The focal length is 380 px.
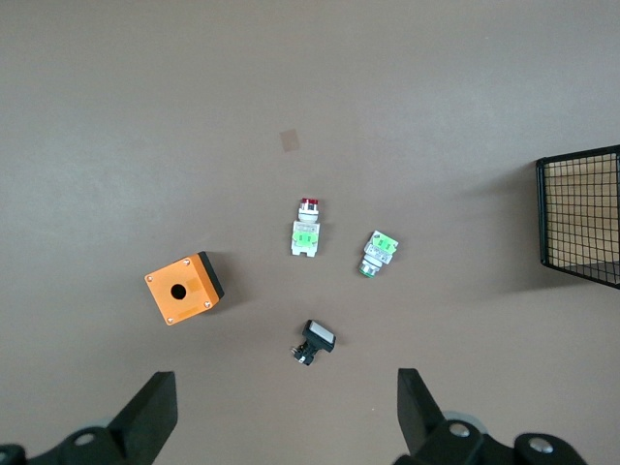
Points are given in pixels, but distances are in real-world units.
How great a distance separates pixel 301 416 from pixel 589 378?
452 mm

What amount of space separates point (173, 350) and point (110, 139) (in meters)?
0.34

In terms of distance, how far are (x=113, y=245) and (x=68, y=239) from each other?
0.07 m

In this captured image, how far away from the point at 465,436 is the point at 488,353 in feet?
1.78

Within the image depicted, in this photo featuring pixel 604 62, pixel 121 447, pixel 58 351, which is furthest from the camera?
pixel 58 351

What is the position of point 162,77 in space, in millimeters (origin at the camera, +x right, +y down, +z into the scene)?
(-218, -231, 539)

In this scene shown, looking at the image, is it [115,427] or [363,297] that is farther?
[363,297]

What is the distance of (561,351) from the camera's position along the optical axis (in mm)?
573

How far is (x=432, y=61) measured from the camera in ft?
1.73

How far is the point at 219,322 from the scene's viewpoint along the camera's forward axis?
58.2 cm

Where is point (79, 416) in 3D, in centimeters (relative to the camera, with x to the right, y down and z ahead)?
(-38.1, 29.3, 60.8)

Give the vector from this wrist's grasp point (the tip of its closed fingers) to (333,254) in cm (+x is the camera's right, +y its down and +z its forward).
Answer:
(4.1, -3.6, 40.0)

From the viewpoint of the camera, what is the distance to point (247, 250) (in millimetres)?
567

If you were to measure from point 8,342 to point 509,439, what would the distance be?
0.81 meters

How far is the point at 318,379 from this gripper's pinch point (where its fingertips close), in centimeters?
45.5

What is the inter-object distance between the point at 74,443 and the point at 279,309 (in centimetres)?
47.9

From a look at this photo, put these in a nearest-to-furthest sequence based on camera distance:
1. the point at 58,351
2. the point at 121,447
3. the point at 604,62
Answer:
the point at 121,447
the point at 604,62
the point at 58,351

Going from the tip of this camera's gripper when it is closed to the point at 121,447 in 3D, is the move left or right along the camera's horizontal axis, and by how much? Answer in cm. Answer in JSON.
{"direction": "left", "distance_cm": 4.6}

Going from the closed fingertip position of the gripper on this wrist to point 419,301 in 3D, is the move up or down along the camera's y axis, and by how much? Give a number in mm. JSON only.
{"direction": "down", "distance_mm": 36}

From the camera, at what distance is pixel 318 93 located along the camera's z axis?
53.6cm

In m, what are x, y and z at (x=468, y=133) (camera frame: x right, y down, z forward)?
(0.224, -0.149, 0.538)

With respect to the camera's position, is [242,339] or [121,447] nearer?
[121,447]

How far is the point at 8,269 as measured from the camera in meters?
0.58

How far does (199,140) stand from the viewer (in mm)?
549

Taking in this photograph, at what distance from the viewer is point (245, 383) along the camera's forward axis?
0.59 meters

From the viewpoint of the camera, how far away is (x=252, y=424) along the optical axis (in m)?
0.60

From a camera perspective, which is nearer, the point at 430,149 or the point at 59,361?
the point at 430,149
